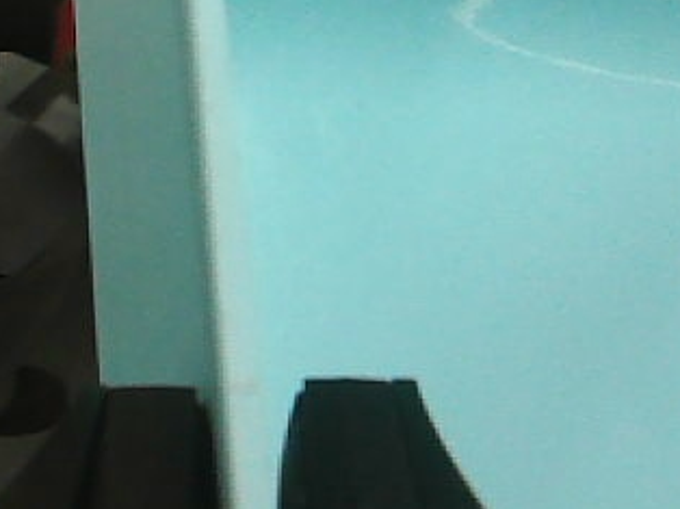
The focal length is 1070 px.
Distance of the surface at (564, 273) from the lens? Estimated at 24.7 cm.
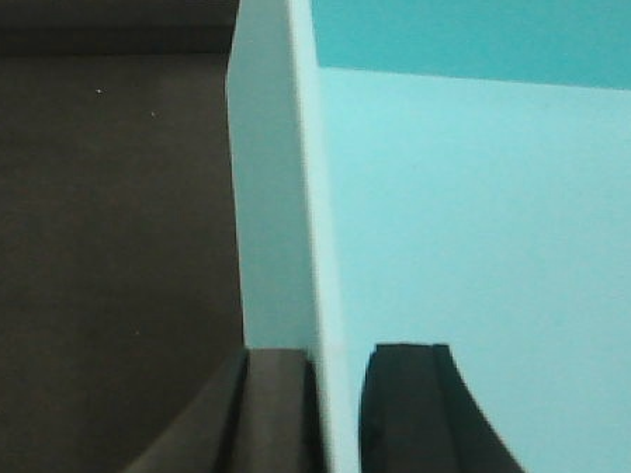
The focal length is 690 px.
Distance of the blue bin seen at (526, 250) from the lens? Estimated at 23.7 cm.
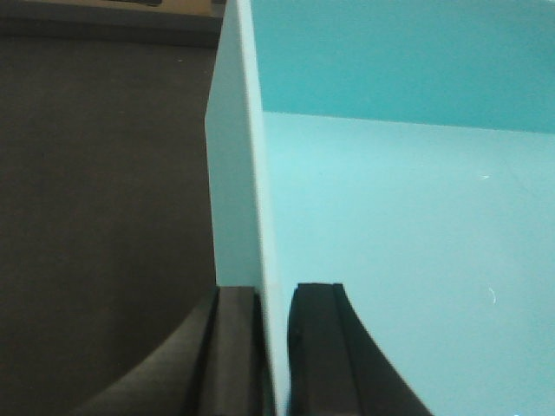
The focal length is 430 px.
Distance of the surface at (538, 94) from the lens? Estimated at 27.3 cm.
